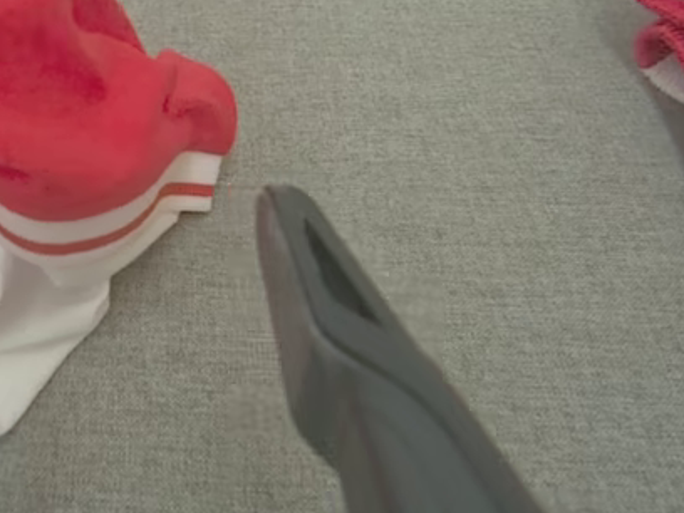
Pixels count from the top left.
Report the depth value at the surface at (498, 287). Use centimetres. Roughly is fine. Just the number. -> 23
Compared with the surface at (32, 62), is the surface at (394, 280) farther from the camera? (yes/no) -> Yes.
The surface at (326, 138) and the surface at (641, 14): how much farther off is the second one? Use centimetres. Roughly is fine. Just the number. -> 7
